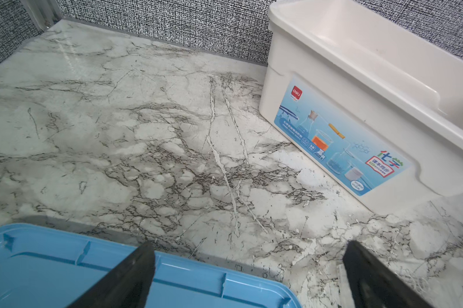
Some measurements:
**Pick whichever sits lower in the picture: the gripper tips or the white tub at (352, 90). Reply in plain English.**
The gripper tips are lower in the picture.

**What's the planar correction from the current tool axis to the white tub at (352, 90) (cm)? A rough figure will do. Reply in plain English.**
In the gripper frame, pointing the fingers straight at the white tub at (352, 90) calls for a shift of 12 cm to the right and 4 cm up.

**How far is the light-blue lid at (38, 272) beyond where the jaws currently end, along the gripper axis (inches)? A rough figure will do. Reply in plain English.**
The light-blue lid at (38, 272) lies ahead of the gripper tips, along the gripper axis, by 2 in.

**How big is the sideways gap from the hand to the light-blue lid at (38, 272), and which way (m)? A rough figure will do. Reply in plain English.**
The left-right offset of the light-blue lid at (38, 272) with respect to the end effector is 0.20 m to the left.

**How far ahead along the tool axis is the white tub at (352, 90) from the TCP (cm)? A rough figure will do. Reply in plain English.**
Moving straight along its axis, the tool tip reaches the level of the white tub at (352, 90) after 17 cm.

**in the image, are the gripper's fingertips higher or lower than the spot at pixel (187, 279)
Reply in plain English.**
In the image, the gripper's fingertips appear higher than the spot at pixel (187, 279).

